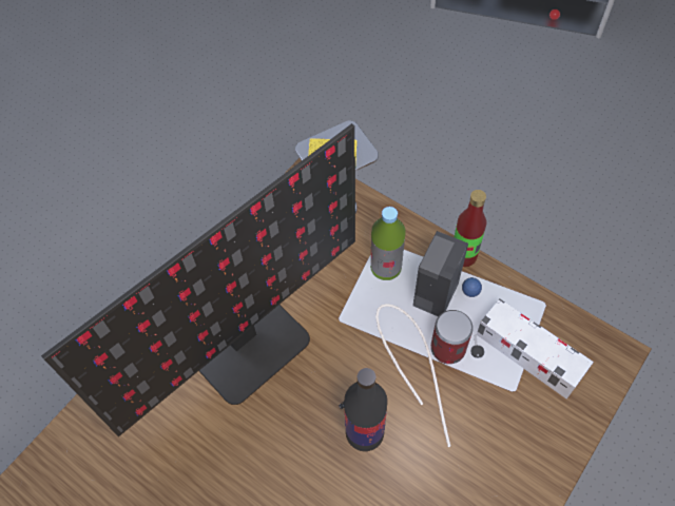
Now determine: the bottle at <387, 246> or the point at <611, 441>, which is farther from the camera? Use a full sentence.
As for the bottle at <387, 246> and the point at <611, 441>, the farther away is the point at <611, 441>.
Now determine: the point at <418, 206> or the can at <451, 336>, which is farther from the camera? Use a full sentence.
As for the point at <418, 206> and the can at <451, 336>, the farther away is the point at <418, 206>.
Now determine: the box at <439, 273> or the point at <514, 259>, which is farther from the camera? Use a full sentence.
As for the box at <439, 273> and the point at <514, 259>, the farther away is the point at <514, 259>.
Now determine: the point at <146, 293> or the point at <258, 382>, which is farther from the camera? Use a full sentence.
As for the point at <146, 293> and the point at <258, 382>, the farther away is the point at <258, 382>.
